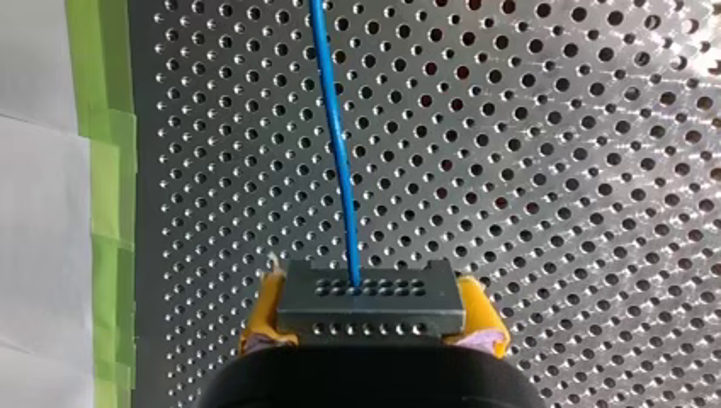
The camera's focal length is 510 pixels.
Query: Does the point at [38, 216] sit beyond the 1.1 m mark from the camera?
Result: No
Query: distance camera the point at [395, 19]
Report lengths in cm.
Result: 32.1 cm, roughly.
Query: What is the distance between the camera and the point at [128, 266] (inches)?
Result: Its depth is about 17.1 in.
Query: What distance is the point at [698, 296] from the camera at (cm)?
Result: Maybe 33.7 cm.
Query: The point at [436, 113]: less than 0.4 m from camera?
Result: Yes
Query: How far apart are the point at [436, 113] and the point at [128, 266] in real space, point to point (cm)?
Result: Roughly 28.7 cm in a straight line.
